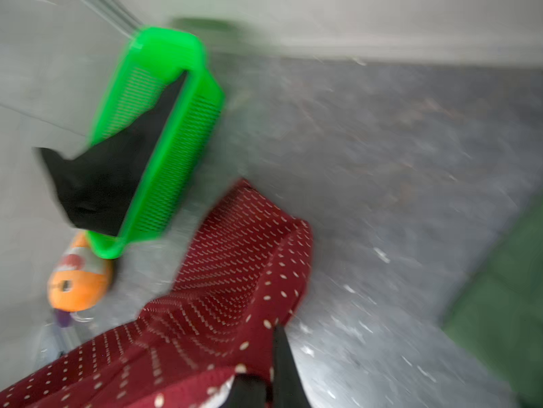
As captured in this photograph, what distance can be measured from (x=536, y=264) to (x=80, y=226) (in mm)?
609

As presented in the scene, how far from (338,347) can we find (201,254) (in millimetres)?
231

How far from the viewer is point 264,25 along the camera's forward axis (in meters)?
0.372

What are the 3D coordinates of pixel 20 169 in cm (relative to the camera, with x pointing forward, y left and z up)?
(51.7, 58.0, 7.3)

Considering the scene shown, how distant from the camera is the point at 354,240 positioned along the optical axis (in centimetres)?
27.4

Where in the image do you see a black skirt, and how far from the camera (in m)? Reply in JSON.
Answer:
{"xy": [103, 183], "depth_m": 0.491}

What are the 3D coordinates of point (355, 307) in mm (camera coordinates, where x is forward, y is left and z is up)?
(263, -96, -111)

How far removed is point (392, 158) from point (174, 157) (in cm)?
32.0

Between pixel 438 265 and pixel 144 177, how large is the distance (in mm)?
511

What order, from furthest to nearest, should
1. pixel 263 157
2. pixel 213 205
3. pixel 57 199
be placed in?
pixel 57 199 > pixel 213 205 > pixel 263 157

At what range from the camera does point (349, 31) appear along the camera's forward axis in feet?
1.014

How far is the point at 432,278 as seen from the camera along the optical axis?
232 millimetres

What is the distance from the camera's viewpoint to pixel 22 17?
1.487 feet

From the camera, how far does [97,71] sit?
0.572m

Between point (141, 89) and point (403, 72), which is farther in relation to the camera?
point (141, 89)

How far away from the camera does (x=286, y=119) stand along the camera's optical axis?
35.0cm

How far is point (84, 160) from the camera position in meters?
0.474

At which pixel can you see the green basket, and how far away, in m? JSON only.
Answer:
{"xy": [180, 141], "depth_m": 0.368}

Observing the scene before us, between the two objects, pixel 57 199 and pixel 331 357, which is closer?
pixel 331 357
